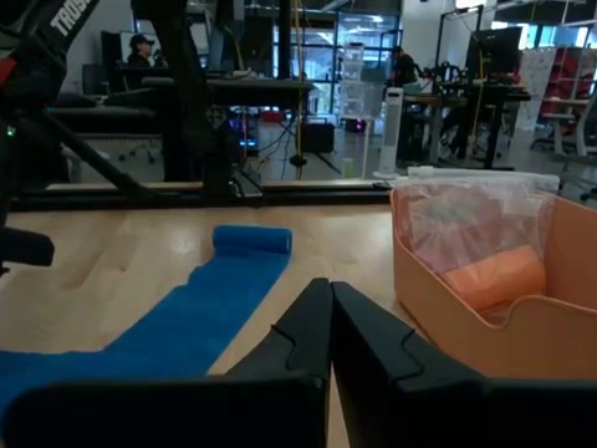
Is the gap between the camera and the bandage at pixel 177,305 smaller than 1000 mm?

Yes

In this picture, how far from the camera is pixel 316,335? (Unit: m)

0.072 m

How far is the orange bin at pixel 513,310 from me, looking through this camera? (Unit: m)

0.260 m

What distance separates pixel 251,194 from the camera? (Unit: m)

0.748 m

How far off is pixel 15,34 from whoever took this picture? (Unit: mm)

386 mm

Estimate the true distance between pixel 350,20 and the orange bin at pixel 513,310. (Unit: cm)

538.5 cm

